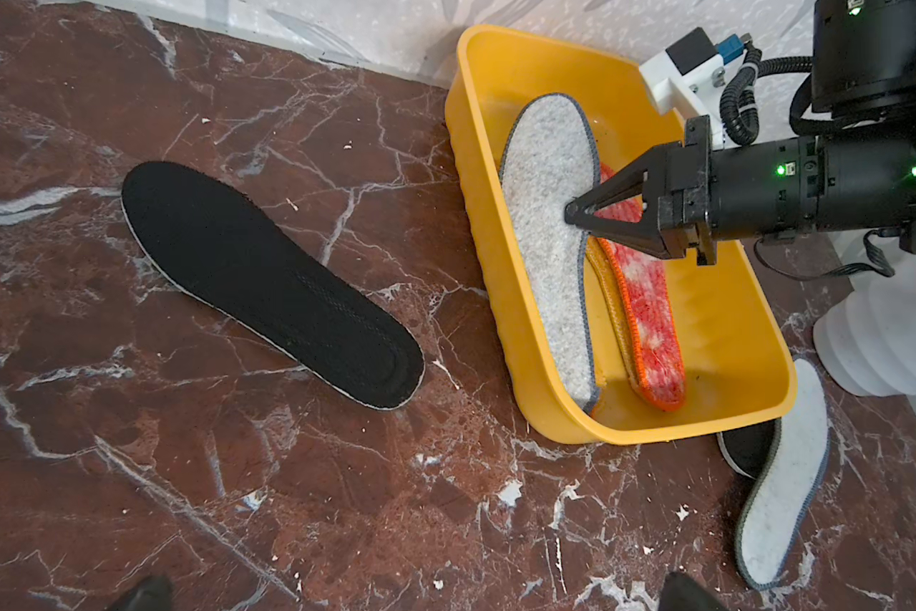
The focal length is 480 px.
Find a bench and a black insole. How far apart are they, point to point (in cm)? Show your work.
Bench: pixel (32, 457), depth ~ 25.3 cm
Black insole: pixel (270, 284), depth ~ 32.8 cm
Difference in the image plane ~ 13.7 cm
Depth difference = 32.8 - 25.3 = 7.5 cm
Total distance = sqrt(difference in the image plane**2 + depth difference**2) = sqrt(13.7**2 + 7.5**2) = 15.6 cm
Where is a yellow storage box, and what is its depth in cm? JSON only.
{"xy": [715, 332], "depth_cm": 44.6}
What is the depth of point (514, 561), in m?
0.323
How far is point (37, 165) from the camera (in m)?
0.313
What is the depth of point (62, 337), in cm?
28.0
